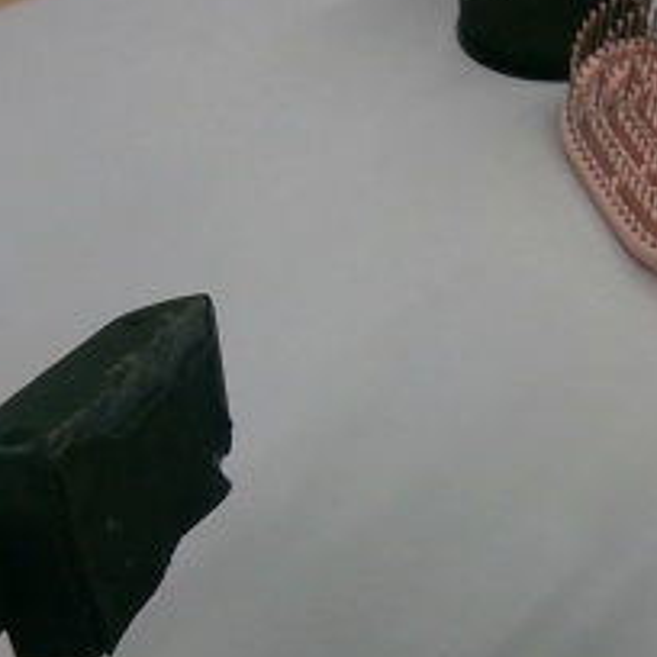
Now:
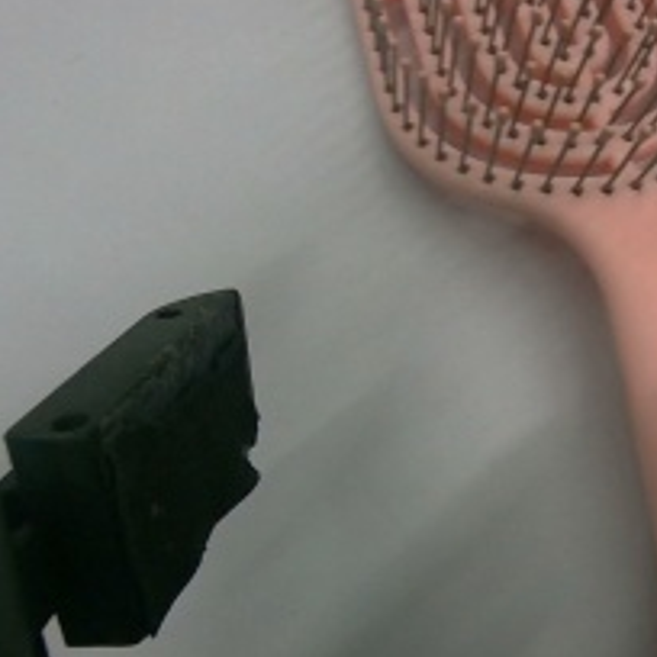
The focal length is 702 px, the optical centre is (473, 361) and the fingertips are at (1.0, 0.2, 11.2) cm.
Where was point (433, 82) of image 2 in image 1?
[653, 214]
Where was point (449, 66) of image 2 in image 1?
out of view
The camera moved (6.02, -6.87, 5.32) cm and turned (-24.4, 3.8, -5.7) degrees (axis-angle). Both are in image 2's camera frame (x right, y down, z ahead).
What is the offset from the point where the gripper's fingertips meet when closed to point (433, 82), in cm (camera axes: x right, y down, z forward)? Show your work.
Match in image 1: (653, 214)
Lens distortion: small
Corrected for the turn = (653, 214) rotated by (24.4, -3.8, 5.7) degrees = (668, -124)
Parallax in x = 668 − 433 = 235 px
Pixels from centre = 668 − 473 = 195 px
Depth = (focal length × move right − pixels from centre × move ahead) / parallax = (702 × 6.02 − 195 × 5.32) / 235 = (4226.04 − 1037.4) / 235 = 3188.64 / 235 = 13.6 cm
Right of the camera = (x − centre x) × depth / focal length = (433 − 473) × 13.6 / 702 = -0.8 cm
Down from the camera = (y − centre y) × depth / focal length = (82 − 361) × 13.6 / 702 = -5.4 cm
Offset = (right, down, depth) − fingertips = (-0.8, -5.4, 13.6) − (1.0, 0.2, 11.2) = (-1.8, -5.6, 2.4) cm
Between the fingers? no
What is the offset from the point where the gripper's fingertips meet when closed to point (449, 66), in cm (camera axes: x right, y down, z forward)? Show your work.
Match in image 1: out of view, so can't triangulate
Depth ≈ 12.9 cm
Right of the camera = (x − centre x) × depth / focal length = (449 − 473) × 12.9 / 702 = -0.4 cm
Down from the camera = (y − centre y) × depth / focal length = (66 − 361) × 12.9 / 702 = -5.4 cm
Offset = (right, down, depth) − fingertips = (-0.4, -5.4, 12.9) − (1.0, 0.2, 11.2) = (-1.4, -5.6, 1.7) cm
Between the fingers? no
